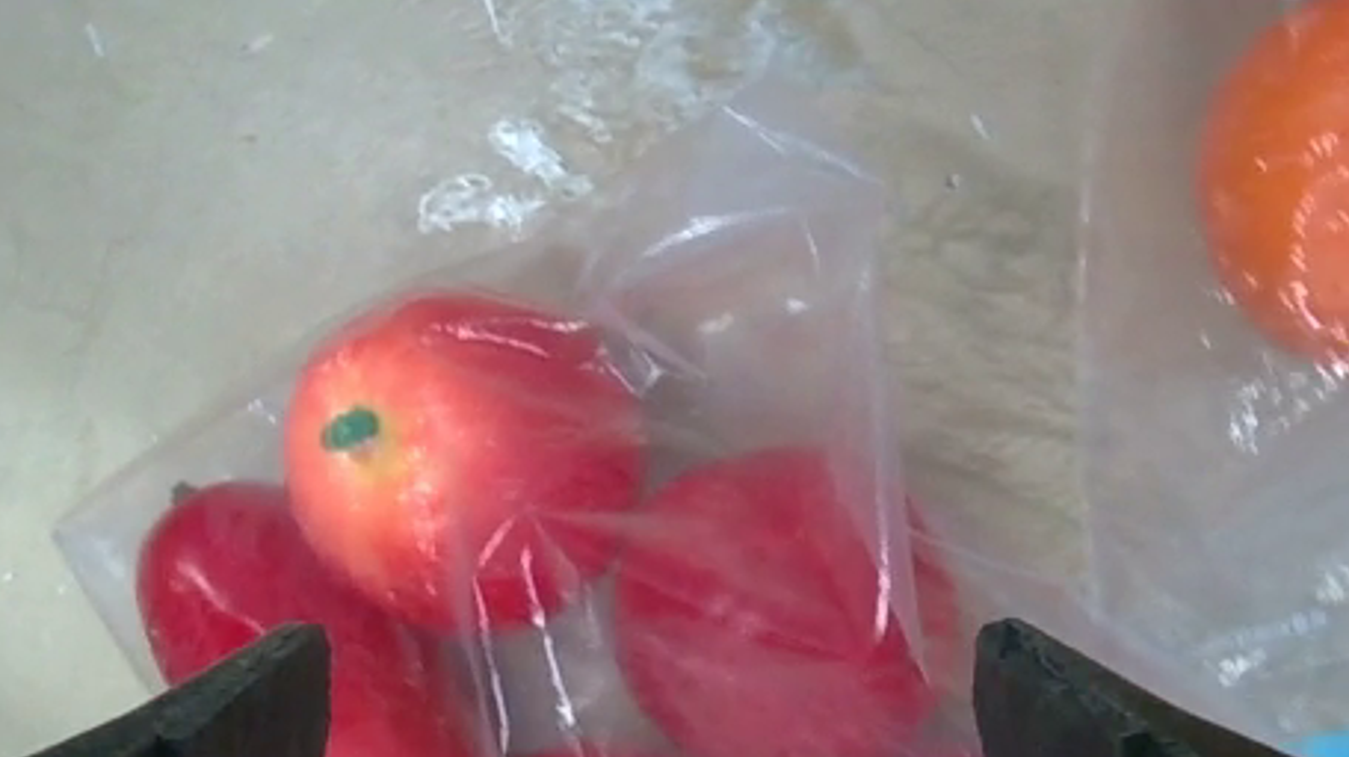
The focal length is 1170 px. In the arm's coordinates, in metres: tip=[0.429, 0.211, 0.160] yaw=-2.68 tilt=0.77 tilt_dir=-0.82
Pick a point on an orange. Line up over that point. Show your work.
Orange: at (1320, 172)
Spot straight below the gripper: (766, 533)
Gap right in the picture ≈ 0.094 m
Gap up in the picture ≈ 0.066 m
Picture right, in the arm's axes = (cos(yaw), sin(yaw)) = (cos(-2.68), sin(-2.68)) = (-0.895, -0.445)
Picture up, in the arm's axes = (-sin(yaw), cos(yaw)) = (0.445, -0.895)
Move = gap right × picture right + gap up × picture up = 0.094 × (-0.895, -0.445) + 0.066 × (0.445, -0.895) = (-0.055, -0.101) m
New position = tip + move = (0.429, 0.211) + (-0.055, -0.101) = (0.374, 0.110) m
Length of the move = √((-0.055)² + (-0.101)²) = 0.115 m
Lined up before moving (within 0.02 m)? 0.115 ≥ 0.02, so no
